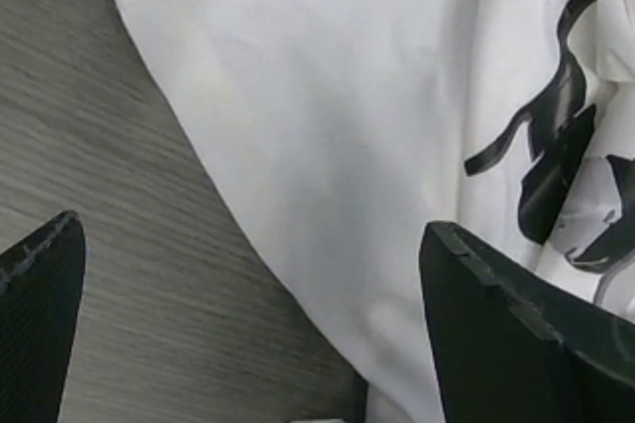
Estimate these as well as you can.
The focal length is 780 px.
Do we move right or left to line up with the white cloth at (342, 2)?
A) left
B) right
-> B
